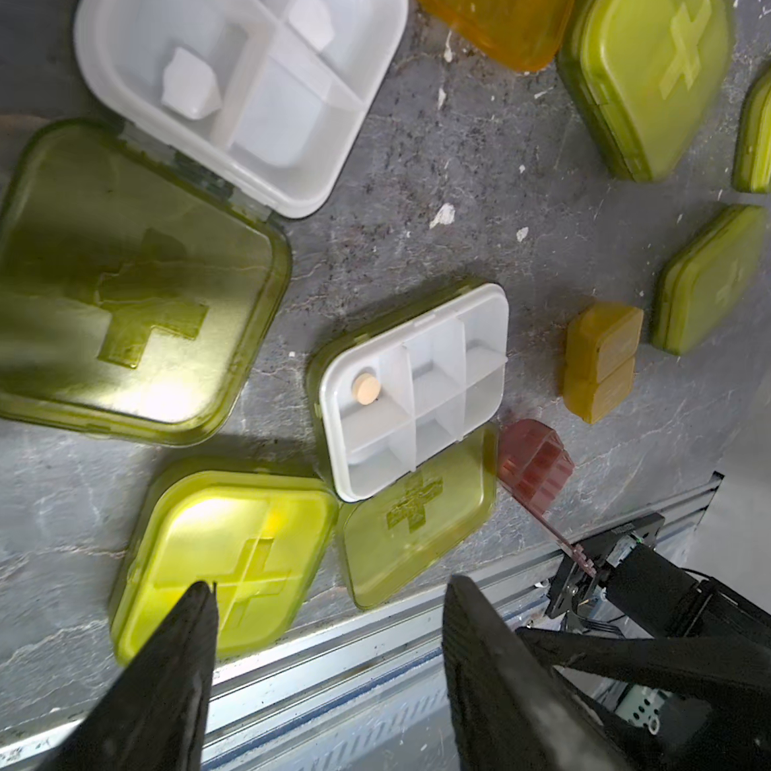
### Would the gripper still be short of the cross-marked lid @ column 412, row 523 after advancing 9 inches in the direction it points?
No.

### Checking alignment with the yellow-green lid @ column 130, row 289: does the arm go left or right?
Looks like left.

### Does the direction the gripper faces take it within 1.8 inches of the cross-marked lid @ column 412, row 523?
No.

### How far must the jaws travel forward to reach the level of the yellow-green lid @ column 130, row 289?
Around 2.1 inches to go.

### Looking at the wrist camera feed, what's the up/down separation between the yellow-green lid @ column 130, row 289 and the gripper's pointing line?
2.0 inches up relative to the gripper axis.

